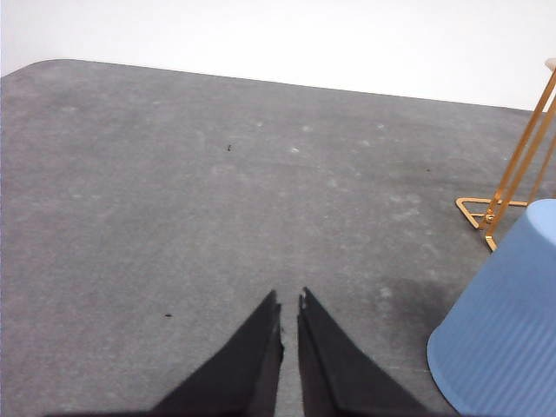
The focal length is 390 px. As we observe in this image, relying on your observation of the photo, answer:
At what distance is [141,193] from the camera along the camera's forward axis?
1.183 feet

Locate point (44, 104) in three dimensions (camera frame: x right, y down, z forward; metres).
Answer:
(-0.310, -0.131, 0.503)

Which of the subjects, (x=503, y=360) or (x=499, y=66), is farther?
(x=499, y=66)

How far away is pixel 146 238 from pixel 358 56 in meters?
0.509

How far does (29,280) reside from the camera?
26.2cm

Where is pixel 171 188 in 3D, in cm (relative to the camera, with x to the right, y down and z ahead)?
(-11.1, -1.9, 37.3)

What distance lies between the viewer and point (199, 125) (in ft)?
1.651

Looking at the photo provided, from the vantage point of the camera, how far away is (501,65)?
2.206ft

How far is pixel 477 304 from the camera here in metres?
0.201

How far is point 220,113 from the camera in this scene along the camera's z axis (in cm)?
54.3

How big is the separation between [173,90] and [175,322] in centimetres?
44.5

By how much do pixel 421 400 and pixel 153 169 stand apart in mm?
310

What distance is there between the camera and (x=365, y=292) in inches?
11.30

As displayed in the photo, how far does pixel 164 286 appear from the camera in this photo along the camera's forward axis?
27.0 cm

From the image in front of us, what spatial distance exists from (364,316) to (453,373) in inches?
2.57

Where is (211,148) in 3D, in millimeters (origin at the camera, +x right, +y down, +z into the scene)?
(-89, -69, 453)

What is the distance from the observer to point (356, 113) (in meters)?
0.606

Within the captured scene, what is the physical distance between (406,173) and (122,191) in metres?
0.302

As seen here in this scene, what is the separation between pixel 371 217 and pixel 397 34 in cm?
41.6

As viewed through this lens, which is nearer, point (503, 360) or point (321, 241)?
point (503, 360)

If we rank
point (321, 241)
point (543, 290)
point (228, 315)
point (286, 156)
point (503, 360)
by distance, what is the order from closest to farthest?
point (543, 290), point (503, 360), point (228, 315), point (321, 241), point (286, 156)

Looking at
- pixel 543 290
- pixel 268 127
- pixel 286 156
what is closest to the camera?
pixel 543 290

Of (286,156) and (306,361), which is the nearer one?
(306,361)
